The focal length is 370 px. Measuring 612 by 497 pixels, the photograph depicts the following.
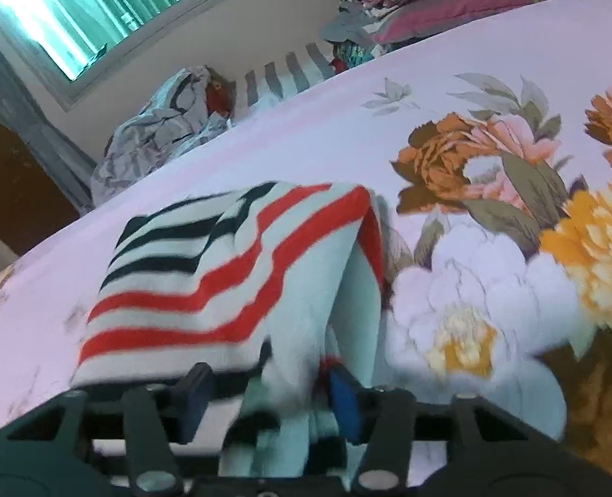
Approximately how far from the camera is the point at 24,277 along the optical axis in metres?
0.515

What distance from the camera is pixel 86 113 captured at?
1.610 metres

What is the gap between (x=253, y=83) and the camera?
1.450 m

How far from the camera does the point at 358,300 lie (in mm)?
185

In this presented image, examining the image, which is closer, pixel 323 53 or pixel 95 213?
pixel 95 213

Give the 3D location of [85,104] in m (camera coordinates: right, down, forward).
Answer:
(-1.096, -0.769, 1.579)

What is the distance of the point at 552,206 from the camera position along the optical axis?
7.56 inches

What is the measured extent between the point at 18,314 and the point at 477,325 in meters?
0.586

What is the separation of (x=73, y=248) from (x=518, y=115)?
21.97 inches

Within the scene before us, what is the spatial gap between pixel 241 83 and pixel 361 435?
5.461 ft

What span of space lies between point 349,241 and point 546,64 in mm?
285

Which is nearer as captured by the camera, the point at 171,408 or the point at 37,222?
the point at 171,408

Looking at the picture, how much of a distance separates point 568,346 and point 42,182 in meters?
2.339

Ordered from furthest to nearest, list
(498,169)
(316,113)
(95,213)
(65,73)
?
(65,73), (95,213), (316,113), (498,169)

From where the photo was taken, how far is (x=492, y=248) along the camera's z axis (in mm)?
197

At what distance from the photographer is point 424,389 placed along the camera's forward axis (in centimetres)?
16.6

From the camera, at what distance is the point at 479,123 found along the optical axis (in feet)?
0.865

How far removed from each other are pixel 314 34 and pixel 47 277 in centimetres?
154.1

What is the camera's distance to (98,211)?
20.10 inches

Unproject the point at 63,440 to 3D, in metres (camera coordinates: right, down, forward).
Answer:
(-0.048, 0.038, 0.056)

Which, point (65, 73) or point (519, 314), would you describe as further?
point (65, 73)

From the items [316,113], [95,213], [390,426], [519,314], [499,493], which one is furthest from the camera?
[95,213]

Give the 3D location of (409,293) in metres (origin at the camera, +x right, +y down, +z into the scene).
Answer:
(0.058, 0.025, 0.205)
